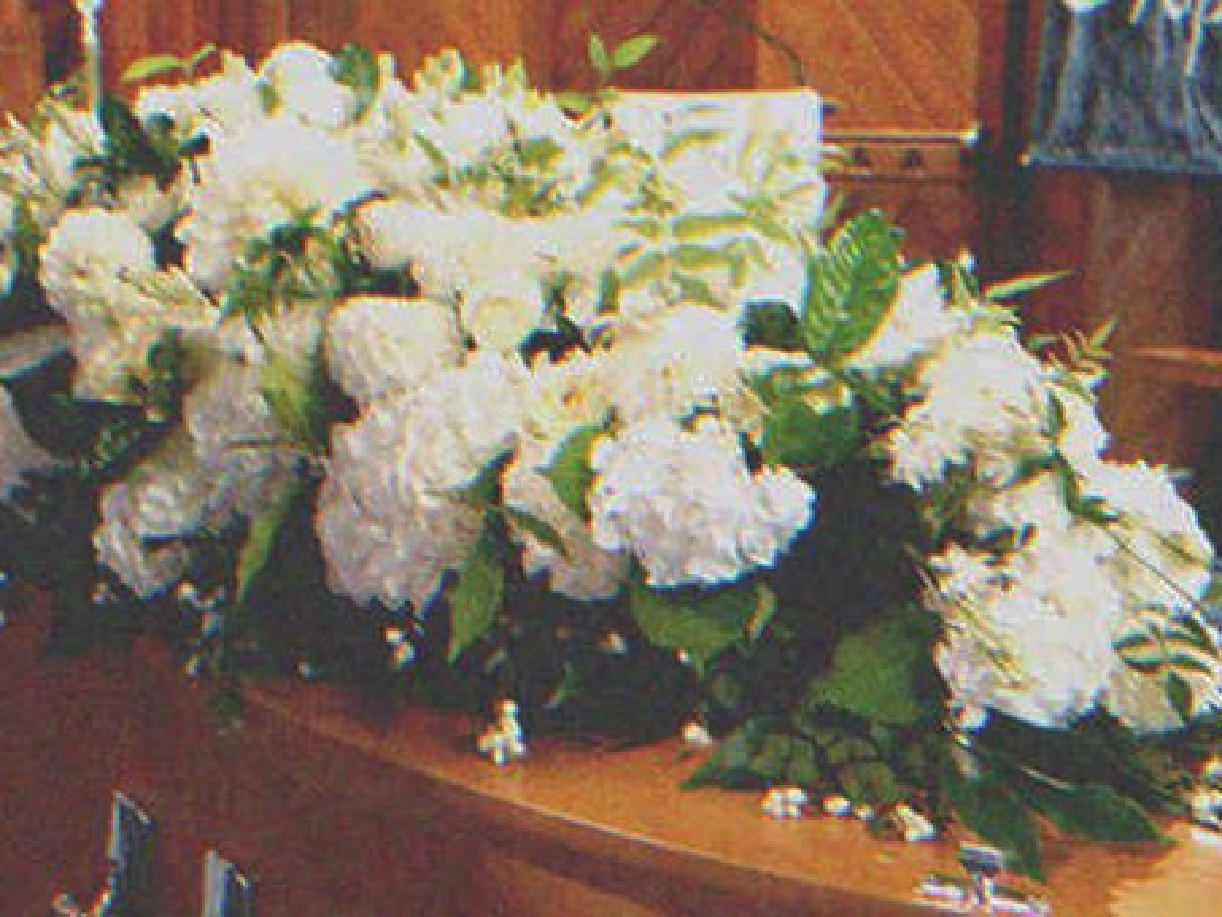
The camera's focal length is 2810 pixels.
the green leaf at (851,287) how wide
A: 0.11 m
B: 0.22 m
C: 0.06 m
D: 0.43 m
C
What would a ruler say the white hydrangea bloom at (414,481) is, lengthwise?
A: 0.18 m
B: 0.26 m
A
Camera distance of the white hydrangea bloom at (414,481)?
A: 0.80 m
B: 3.66 m
C: 7.80 m
D: 1.71 m
D
